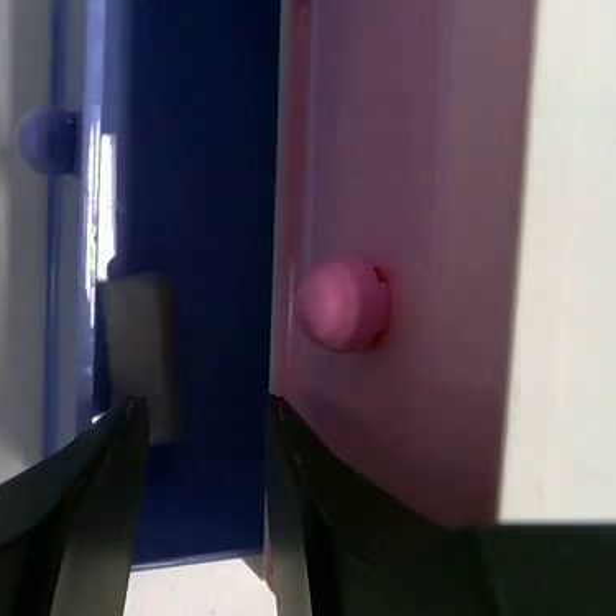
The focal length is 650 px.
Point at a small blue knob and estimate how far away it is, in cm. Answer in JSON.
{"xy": [46, 135], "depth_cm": 17.4}
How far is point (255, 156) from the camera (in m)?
0.22
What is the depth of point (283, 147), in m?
0.15
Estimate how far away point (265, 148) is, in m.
0.22
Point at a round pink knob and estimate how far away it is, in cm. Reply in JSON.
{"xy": [342, 296], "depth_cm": 11.7}
